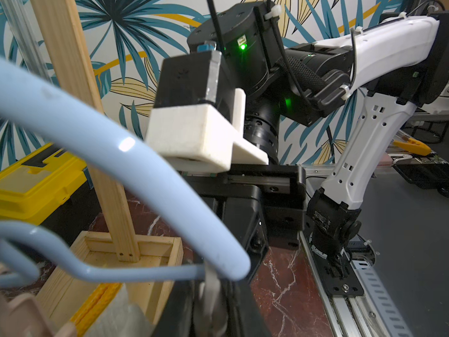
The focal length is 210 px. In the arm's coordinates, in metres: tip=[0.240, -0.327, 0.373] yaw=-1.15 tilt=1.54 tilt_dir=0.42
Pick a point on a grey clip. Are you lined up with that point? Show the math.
Grey clip: at (211, 282)
Where the gripper would land, going straight down: below the image
Error right in the image ≈ 0.001 m
Error up in the image ≈ -0.020 m (measured parallel to the ground, though from here the point appears above the landing spot)
Image right, in the arm's axes = (cos(yaw), sin(yaw)) = (cos(-1.15), sin(-1.15)) = (0.408, -0.913)
Image up, in the arm's axes = (-sin(yaw), cos(yaw)) = (0.913, 0.408)
Move = error right × image right + error up × image up = 0.001 × (0.408, -0.913) + (-0.020) × (0.913, 0.408) = (-0.018, -0.009) m
New position = tip + move = (0.240, -0.327) + (-0.018, -0.009) = (0.222, -0.336) m
Distance to move = √((-0.018)² + (-0.009)²) = 0.02012 m
Lined up (within 0.02 m)? 0.02012 ≥ 0.02, so no
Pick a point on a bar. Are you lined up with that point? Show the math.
Bar: at (69, 119)
Where the gripper would land, going straight down: below the image
Error right in the image ≈ -0.023 m
Error up in the image ≈ -0.022 m (measured parallel to the ground, though from here the point appears above the landing spot)
Image right, in the arm's axes = (cos(yaw), sin(yaw)) = (cos(-1.15), sin(-1.15)) = (0.408, -0.913)
Image up, in the arm's axes = (-sin(yaw), cos(yaw)) = (0.913, 0.408)
Move = error right × image right + error up × image up = -0.023 × (0.408, -0.913) + (-0.022) × (0.913, 0.408) = (-0.029, 0.012) m
New position = tip + move = (0.240, -0.327) + (-0.029, 0.012) = (0.211, -0.315) m
Distance to move = √((-0.029)² + 0.012²) = 0.031 m
Lined up (within 0.02 m)? 0.031 ≥ 0.02, so no
